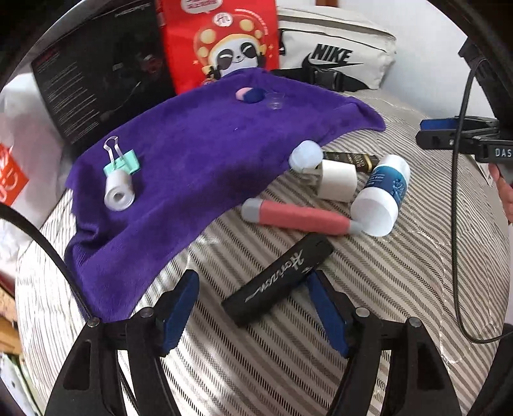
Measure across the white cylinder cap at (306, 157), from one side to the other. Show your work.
Actual span ≈ 2.2 cm
Edge pixels: (296, 147), (315, 167)
Span in pixels = √((315 - 296)² + (167 - 147)²) = 28 px
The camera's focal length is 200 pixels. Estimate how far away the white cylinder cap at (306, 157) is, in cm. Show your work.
Distance from the camera = focal length × actual span / span in pixels = 200 × 2.2 / 28 = 15.7 cm
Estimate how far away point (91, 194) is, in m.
0.162
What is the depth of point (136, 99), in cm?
22.8
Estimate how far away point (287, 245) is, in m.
0.137
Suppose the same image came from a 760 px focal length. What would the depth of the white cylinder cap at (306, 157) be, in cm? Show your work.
Distance from the camera = focal length × actual span / span in pixels = 760 × 2.2 / 28 = 59.7 cm
